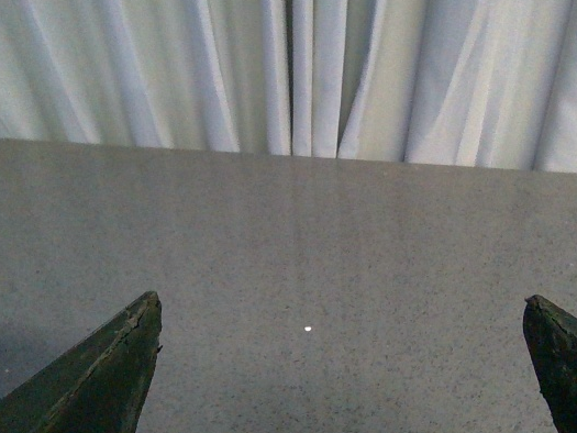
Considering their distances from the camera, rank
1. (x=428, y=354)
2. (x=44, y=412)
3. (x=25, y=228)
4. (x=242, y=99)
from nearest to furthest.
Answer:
(x=44, y=412)
(x=428, y=354)
(x=25, y=228)
(x=242, y=99)

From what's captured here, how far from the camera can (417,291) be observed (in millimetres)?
420

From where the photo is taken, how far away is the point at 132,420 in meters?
0.09

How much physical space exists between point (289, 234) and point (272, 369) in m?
0.19

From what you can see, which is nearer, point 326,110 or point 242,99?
point 326,110

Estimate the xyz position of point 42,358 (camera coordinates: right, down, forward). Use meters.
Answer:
(-0.209, 0.121, 0.380)

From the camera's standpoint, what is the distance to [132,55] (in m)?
0.66

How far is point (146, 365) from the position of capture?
9.2 centimetres

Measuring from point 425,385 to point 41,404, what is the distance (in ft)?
1.04

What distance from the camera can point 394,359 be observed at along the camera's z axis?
1.164ft

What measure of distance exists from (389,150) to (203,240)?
31.3 centimetres

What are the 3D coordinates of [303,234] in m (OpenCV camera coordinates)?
(0.018, 0.021, 0.510)

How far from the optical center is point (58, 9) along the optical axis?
2.153 feet

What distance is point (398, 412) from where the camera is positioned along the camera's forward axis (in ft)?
1.04

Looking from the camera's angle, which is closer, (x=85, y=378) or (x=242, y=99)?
(x=85, y=378)

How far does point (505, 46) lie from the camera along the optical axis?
0.51 meters

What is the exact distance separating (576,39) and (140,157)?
2.065ft

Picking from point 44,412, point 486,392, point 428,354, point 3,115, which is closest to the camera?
point 44,412

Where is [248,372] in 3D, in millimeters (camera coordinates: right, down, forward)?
(-31, 124, 354)

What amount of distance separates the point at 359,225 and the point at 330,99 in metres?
0.19

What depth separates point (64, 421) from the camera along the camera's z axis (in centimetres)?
6.7

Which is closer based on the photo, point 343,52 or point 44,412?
point 44,412

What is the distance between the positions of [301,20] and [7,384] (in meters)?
0.48
